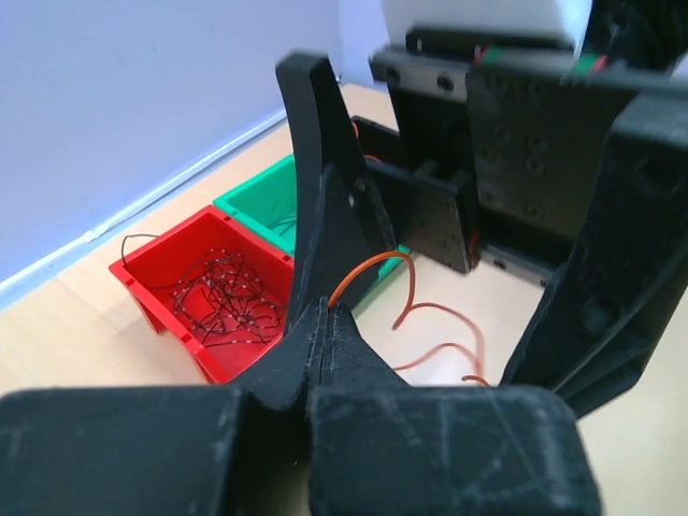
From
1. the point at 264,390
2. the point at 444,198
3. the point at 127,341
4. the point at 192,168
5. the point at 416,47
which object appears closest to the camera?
the point at 264,390

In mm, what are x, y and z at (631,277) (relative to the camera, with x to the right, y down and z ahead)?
(63, 3, 92)

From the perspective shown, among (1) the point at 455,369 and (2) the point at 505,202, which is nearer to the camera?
(2) the point at 505,202

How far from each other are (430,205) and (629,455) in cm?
32.4

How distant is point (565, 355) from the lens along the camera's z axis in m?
0.11

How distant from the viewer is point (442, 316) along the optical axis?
0.44 m

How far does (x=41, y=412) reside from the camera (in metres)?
0.03

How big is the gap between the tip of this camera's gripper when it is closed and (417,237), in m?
0.06

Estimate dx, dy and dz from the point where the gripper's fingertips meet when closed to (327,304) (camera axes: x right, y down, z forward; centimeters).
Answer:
(-0.1, -0.3, -1.0)

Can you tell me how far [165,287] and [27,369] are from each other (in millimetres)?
150

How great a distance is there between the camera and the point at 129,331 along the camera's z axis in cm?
43.3

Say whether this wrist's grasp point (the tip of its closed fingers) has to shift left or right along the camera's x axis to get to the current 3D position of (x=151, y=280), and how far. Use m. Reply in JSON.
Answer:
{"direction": "left", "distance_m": 0.188}

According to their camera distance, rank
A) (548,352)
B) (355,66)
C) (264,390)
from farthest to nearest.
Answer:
(355,66) → (548,352) → (264,390)

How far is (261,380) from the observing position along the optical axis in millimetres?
80

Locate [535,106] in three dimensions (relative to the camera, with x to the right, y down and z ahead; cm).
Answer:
(4.7, -3.9, 10.4)

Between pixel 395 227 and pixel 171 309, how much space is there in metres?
0.33

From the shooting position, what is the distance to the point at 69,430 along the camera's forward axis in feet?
0.10

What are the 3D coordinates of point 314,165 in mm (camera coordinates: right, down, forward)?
(-12, -35, 150)

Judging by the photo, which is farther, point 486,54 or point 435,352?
point 435,352

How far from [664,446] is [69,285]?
0.61 m

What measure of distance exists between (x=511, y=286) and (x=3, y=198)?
56.5 centimetres

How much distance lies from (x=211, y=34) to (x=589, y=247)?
2.032 feet

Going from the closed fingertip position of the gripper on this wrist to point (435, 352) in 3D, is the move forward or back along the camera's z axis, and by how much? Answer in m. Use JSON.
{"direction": "forward", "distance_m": 0.262}

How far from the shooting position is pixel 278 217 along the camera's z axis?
0.53 meters

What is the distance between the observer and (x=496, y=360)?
0.40 metres

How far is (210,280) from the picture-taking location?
46.0cm

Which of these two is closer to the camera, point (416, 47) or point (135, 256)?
point (416, 47)
